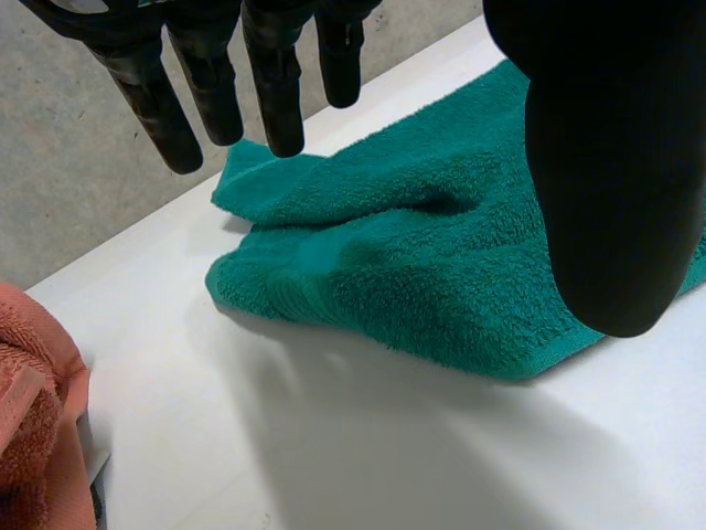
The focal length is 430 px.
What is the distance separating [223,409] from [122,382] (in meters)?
0.098

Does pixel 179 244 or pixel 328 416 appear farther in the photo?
pixel 179 244

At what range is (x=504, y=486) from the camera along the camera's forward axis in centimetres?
13.8

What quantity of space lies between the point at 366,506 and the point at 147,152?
0.595 m

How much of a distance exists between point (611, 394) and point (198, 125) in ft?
2.032

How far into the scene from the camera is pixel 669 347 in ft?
0.508

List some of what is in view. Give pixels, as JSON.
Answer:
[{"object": "towel", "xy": [441, 254]}]

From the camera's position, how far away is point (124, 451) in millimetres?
220

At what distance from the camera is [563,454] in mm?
140

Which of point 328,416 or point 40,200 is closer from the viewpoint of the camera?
point 328,416

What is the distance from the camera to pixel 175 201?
621mm

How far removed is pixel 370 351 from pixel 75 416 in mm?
176

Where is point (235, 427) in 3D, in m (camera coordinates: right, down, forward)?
(-0.056, 0.075, 0.202)

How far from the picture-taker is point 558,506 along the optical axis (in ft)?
0.418

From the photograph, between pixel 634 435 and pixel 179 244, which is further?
pixel 179 244

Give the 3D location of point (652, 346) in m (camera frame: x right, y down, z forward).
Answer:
(0.110, 0.028, 0.158)

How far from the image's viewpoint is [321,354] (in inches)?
8.66

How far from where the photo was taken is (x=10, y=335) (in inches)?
9.60
